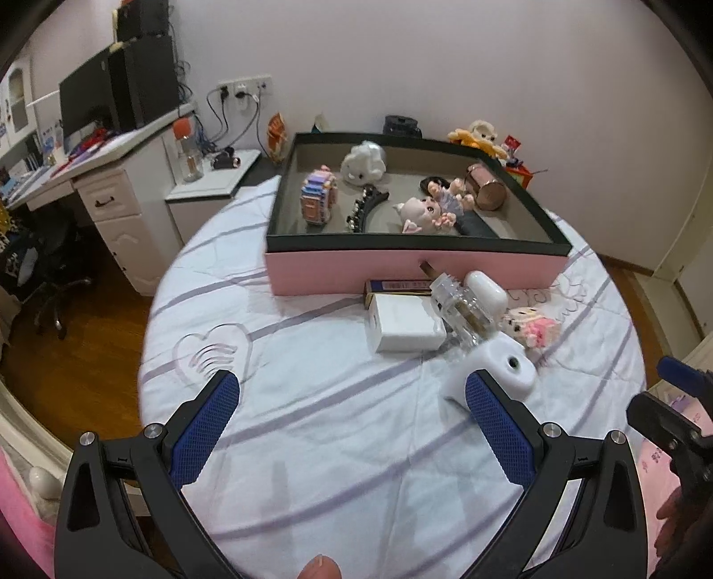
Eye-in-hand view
distance camera to point x=516, y=462 (m) = 0.06
camera-to-point x=202, y=434 distance (m) = 0.07
depth at point x=260, y=365 (m) = 0.18
camera depth of point x=553, y=345 (m) = 0.20
camera depth of point x=134, y=246 (m) = 0.82
depth of point x=299, y=498 (m) = 0.12
point x=497, y=100 camera distance (m) = 0.84
real distance point x=497, y=100 to point x=134, y=246 (m) = 1.61
